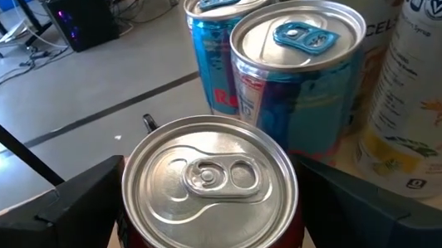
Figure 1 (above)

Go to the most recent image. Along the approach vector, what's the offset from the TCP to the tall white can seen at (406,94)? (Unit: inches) Approx. 1.2 inches
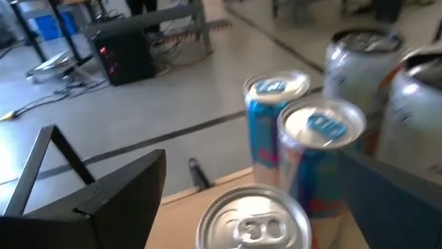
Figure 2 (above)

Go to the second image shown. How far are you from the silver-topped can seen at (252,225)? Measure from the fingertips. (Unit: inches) Approx. 1.7 inches
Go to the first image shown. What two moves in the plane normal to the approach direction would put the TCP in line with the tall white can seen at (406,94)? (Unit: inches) 3.9 inches right, 0.9 inches up
